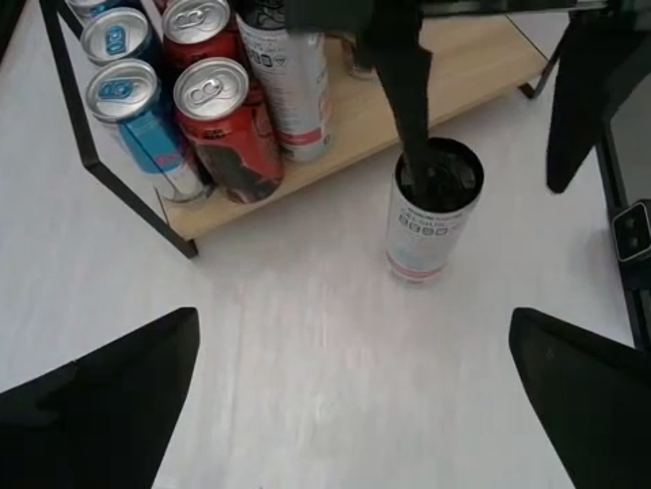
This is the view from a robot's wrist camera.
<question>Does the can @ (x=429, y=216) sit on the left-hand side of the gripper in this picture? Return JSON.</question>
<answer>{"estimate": false}</answer>
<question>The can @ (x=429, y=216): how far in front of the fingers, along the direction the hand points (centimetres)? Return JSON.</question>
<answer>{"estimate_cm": 16.6}</answer>
